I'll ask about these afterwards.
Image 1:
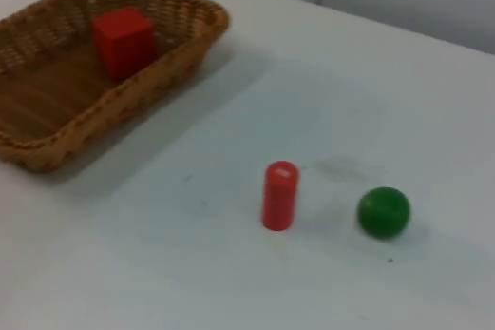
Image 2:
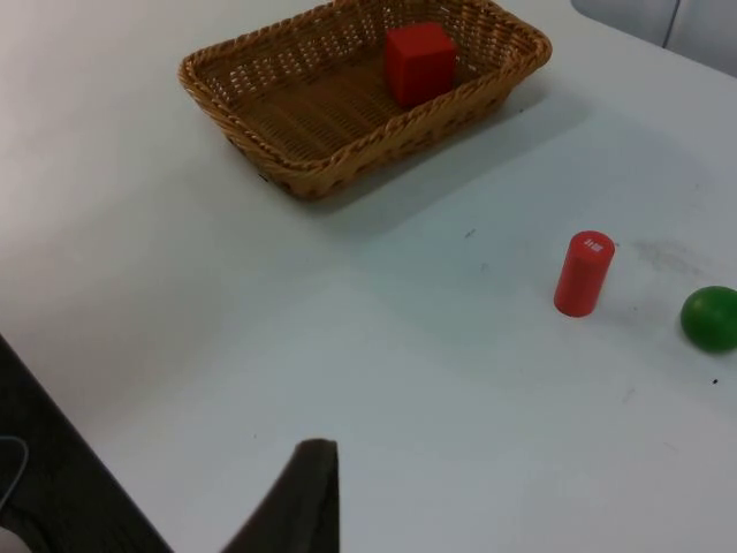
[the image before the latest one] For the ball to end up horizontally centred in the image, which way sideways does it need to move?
left

